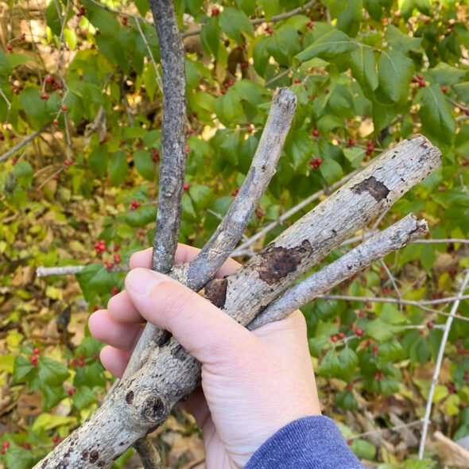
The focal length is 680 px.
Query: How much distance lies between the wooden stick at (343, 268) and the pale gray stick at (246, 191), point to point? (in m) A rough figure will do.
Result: 0.06 metres
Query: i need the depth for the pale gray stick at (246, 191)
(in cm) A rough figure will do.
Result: 35 centimetres
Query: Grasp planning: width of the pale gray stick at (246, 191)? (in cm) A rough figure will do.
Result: 1 centimetre
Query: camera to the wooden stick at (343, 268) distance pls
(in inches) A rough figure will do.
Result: 14 inches
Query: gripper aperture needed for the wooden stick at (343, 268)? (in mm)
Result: 11 millimetres
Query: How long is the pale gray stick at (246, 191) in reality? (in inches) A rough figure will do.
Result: 4 inches
